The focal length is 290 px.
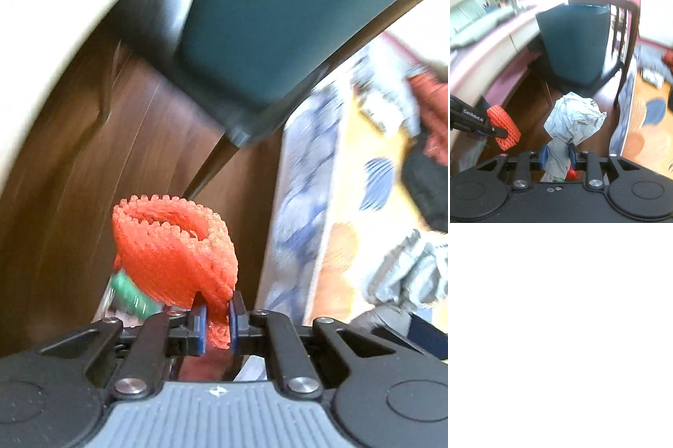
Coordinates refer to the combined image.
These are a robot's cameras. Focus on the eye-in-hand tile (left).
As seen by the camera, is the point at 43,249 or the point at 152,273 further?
the point at 43,249

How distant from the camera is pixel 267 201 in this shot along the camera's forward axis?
0.941 meters

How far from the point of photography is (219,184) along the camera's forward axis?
2.916 ft

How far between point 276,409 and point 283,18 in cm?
35.8

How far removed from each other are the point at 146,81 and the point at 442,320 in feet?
3.710

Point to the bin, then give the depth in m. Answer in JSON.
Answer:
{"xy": [272, 33], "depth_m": 0.301}

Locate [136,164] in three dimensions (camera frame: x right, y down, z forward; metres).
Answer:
(-0.248, -0.170, 0.806)

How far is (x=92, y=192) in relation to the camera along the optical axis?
748mm

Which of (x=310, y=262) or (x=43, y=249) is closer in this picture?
(x=310, y=262)

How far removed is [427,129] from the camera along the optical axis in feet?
1.911

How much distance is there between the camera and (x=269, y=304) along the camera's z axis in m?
0.591

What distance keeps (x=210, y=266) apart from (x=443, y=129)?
2.391 feet

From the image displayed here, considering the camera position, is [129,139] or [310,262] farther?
[129,139]

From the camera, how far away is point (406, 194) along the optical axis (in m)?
0.592

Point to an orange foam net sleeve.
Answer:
[177,257]

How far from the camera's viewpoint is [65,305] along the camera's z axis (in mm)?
668

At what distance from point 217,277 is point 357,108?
2.024ft

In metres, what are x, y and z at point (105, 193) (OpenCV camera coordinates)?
(-0.323, -0.084, 0.760)

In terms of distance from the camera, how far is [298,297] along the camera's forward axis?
516 millimetres
